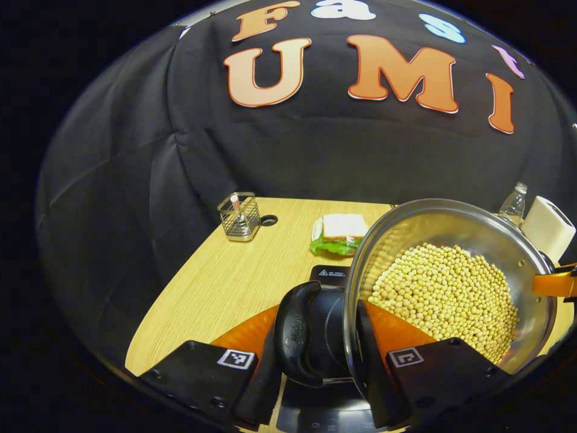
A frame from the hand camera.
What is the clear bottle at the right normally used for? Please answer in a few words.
Holding liquids.
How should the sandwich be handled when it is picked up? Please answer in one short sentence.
It should be gripped gently so that the bread is not crushed and the filling does not fall out.
Kindly provide the distance between the pot seen at <451, 282> and the spot at pixel <304, 112>. In centimetres, please. Return JSON.
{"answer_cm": 60.6}
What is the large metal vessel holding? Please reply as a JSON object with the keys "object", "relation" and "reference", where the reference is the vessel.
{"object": "pale yellow beans", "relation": "in", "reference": "large metal vessel"}
